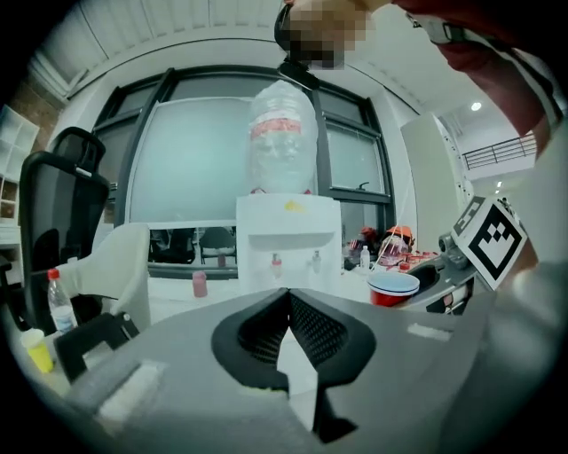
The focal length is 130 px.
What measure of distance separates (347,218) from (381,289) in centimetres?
150.5

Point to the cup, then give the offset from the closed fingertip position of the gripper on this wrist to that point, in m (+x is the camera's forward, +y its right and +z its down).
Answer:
(392,287), offset (0.020, 0.123, 0.024)

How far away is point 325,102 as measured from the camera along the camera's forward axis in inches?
50.09

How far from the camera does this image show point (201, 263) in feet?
3.256

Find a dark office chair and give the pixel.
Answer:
(62, 222)

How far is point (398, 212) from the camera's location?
47.96 inches

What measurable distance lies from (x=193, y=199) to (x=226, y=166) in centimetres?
35.6

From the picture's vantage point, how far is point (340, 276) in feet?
1.278

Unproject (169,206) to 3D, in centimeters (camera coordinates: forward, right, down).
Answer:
(82.3, -87.7, -14.1)

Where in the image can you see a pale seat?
(115, 266)

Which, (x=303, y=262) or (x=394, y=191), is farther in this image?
(x=394, y=191)

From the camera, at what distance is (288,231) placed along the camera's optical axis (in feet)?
1.100

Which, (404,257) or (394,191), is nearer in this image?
(404,257)

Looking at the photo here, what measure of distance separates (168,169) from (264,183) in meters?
1.003

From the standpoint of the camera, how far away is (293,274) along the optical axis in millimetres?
376

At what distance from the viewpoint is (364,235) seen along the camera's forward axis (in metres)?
1.476

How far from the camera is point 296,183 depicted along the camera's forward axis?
0.417 meters

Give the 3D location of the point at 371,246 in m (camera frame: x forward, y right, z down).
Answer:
(1.416, 1.005, 0.253)

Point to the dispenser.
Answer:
[288, 235]

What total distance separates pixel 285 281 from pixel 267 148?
0.402 meters

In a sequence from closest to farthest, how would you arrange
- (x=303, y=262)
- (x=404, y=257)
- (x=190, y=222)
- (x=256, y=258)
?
(x=256, y=258), (x=303, y=262), (x=190, y=222), (x=404, y=257)
